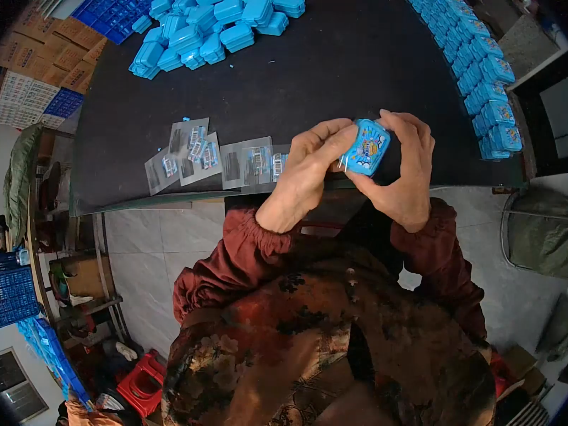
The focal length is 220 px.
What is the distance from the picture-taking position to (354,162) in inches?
8.65

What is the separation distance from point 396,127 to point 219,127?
27.5 cm

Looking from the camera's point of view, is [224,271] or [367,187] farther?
[224,271]

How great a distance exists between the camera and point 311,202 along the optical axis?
23.8 cm

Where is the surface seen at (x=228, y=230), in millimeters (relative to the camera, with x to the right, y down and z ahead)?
(-69, 21, 267)

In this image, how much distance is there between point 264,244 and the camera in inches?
9.92

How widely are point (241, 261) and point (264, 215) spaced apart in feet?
0.22

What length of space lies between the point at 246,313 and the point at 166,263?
1181 millimetres

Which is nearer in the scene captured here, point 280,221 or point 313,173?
point 313,173

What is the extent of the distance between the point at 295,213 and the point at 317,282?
0.279ft

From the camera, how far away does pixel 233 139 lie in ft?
1.08

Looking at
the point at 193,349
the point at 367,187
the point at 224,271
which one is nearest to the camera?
the point at 193,349

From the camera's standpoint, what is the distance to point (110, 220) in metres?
1.24

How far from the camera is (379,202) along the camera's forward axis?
0.726ft

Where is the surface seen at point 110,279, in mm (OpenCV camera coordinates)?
(-1382, 518, 1259)

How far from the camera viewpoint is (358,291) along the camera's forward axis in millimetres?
237

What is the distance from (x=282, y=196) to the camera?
224mm

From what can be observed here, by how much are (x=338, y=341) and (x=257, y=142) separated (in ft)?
0.95

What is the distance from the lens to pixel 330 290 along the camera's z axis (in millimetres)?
237

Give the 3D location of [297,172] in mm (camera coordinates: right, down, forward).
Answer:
(13, -39, 208)

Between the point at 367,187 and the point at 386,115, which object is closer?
the point at 386,115

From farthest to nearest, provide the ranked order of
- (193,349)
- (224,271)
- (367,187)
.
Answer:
1. (224,271)
2. (367,187)
3. (193,349)

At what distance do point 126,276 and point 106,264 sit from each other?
0.863 ft
